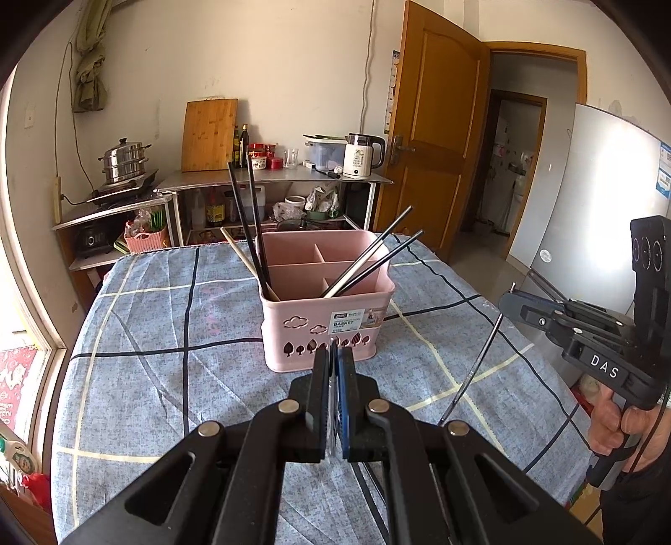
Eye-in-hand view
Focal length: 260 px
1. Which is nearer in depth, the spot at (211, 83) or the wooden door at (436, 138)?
The spot at (211, 83) is closer.
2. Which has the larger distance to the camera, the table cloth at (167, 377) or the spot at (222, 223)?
Looks like the spot at (222, 223).
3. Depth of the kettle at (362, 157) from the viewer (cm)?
Close to 118.0 cm.
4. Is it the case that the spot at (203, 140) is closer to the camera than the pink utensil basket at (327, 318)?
no
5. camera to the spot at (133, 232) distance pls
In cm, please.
95.3 cm from the camera.
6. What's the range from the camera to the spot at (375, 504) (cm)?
About 17.8 cm from the camera.
